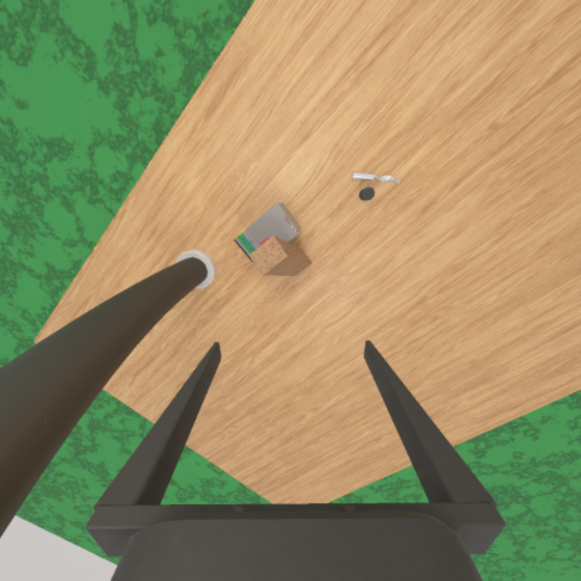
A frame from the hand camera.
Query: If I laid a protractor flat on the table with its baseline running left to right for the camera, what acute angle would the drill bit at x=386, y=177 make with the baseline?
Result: ~6°
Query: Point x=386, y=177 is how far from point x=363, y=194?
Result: ~2.2 inches
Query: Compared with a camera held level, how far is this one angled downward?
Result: ~68°
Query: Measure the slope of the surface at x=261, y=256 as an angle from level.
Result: ~22°
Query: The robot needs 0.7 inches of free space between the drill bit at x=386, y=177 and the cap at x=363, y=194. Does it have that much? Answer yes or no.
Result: No
